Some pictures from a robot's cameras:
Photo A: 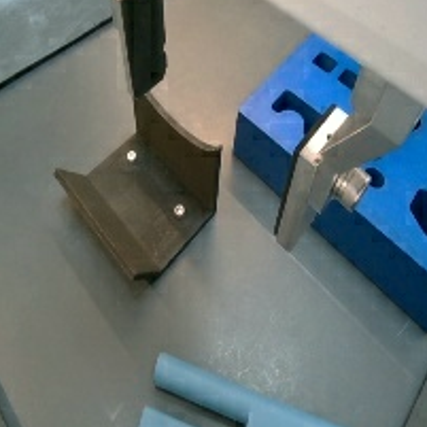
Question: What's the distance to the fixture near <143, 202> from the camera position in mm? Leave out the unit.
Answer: 336

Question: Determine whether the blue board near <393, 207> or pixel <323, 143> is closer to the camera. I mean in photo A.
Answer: pixel <323, 143>

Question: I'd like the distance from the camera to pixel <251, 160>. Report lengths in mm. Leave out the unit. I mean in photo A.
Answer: 363

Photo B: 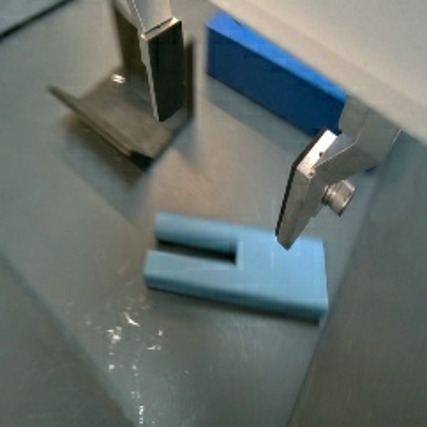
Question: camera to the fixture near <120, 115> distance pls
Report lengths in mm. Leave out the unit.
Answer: 319

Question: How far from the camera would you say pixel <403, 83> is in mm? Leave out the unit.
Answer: 61

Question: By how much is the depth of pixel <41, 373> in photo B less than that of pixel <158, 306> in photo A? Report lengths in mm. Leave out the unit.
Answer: 98

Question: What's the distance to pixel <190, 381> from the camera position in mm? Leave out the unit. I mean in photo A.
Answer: 255

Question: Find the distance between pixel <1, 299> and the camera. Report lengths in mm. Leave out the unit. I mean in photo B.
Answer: 219

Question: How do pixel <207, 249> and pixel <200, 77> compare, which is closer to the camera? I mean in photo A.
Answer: pixel <207, 249>

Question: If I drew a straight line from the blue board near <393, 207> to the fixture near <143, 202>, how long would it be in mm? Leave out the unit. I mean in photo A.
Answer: 234

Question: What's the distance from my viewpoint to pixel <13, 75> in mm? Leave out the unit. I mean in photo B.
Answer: 354

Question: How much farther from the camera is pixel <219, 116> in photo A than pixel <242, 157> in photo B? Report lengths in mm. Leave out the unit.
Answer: 98

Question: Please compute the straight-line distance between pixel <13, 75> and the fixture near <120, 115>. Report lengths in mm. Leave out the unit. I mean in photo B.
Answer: 166

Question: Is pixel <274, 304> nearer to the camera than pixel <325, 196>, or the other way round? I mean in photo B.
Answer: pixel <325, 196>

